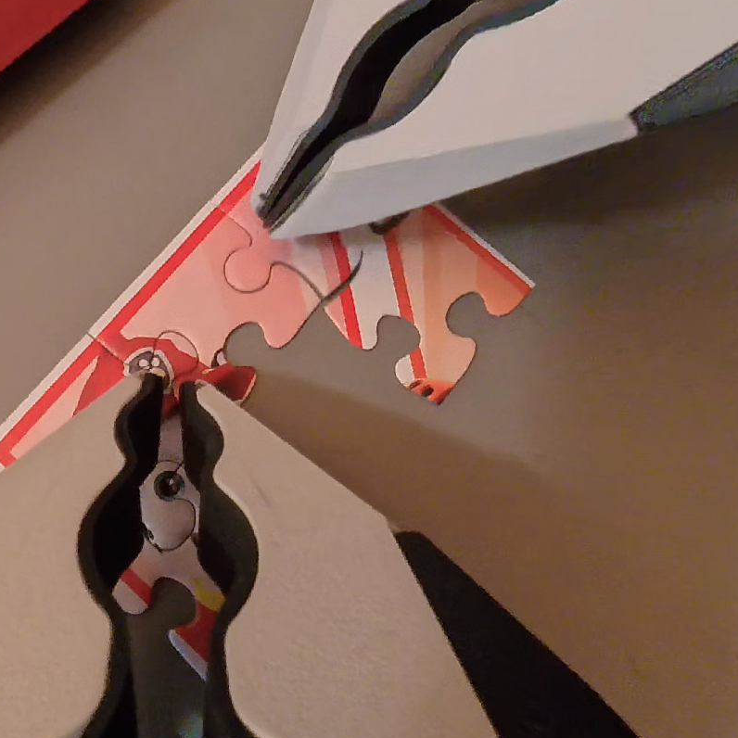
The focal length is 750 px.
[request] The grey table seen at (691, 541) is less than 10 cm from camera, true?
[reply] no
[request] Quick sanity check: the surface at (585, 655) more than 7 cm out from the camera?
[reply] yes
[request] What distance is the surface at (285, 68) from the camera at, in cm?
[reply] 18.3 cm
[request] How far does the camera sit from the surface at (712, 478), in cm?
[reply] 19.0 cm
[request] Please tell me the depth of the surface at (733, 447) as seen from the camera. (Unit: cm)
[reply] 19.4 cm
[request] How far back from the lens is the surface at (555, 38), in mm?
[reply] 118 mm
